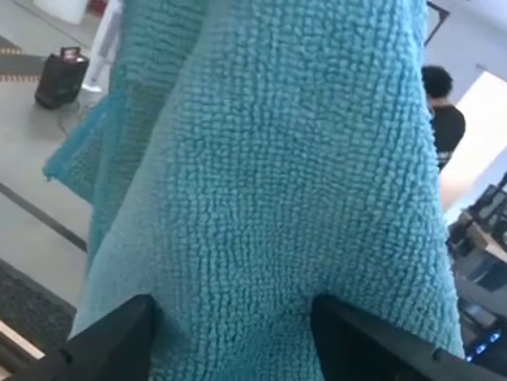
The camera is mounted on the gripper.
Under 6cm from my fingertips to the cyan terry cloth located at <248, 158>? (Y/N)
Y
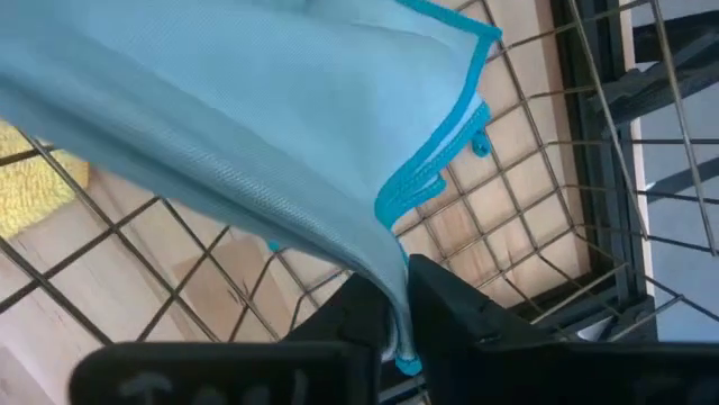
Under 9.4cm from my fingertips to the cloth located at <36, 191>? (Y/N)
N
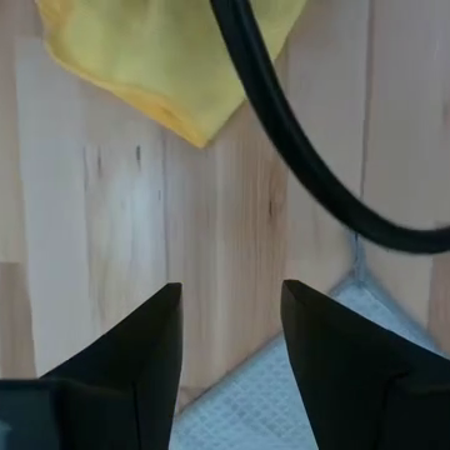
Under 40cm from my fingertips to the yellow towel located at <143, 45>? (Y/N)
Y
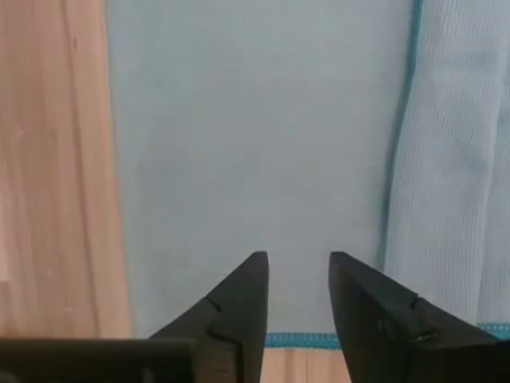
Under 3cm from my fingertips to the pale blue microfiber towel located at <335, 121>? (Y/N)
N
